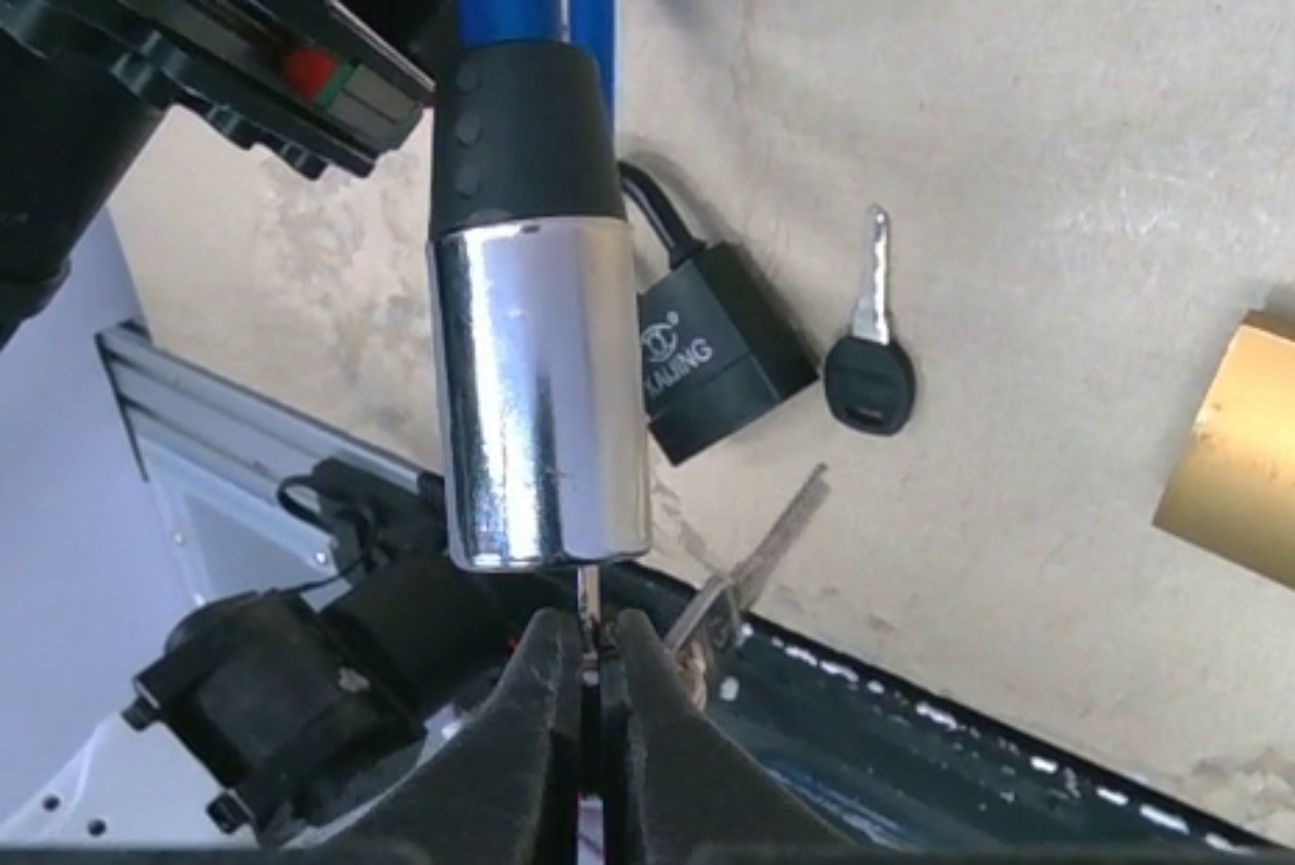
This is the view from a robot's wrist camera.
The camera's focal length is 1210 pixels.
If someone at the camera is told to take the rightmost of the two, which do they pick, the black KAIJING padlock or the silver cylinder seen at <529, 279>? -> the black KAIJING padlock
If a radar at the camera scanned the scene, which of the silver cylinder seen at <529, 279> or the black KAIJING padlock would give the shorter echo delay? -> the silver cylinder
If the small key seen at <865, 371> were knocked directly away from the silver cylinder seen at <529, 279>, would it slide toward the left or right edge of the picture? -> right
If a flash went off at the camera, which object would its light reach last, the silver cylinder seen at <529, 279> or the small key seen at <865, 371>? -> the small key
